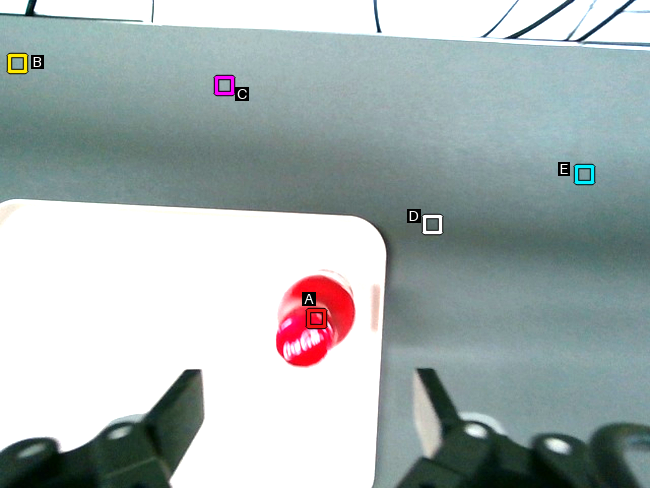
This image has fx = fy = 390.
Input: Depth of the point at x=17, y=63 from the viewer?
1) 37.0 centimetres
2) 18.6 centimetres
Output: 1) 37.0 centimetres
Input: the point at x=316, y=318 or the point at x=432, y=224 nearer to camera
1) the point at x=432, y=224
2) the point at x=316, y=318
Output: 2) the point at x=316, y=318
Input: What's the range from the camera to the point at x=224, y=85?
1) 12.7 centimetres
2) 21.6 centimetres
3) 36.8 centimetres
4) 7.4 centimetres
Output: 3) 36.8 centimetres
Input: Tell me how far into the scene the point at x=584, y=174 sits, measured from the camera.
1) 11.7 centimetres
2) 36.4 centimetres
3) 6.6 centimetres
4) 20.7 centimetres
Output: 2) 36.4 centimetres
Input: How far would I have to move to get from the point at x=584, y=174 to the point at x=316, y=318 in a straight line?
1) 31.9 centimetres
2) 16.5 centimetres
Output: 1) 31.9 centimetres
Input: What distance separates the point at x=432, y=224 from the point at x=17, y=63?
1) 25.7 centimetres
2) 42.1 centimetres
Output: 2) 42.1 centimetres
